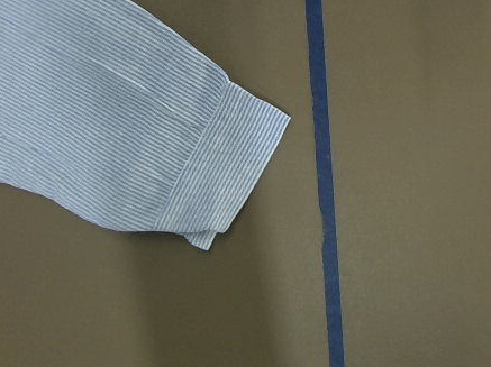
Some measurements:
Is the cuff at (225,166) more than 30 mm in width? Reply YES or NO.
YES
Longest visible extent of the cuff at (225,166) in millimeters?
101
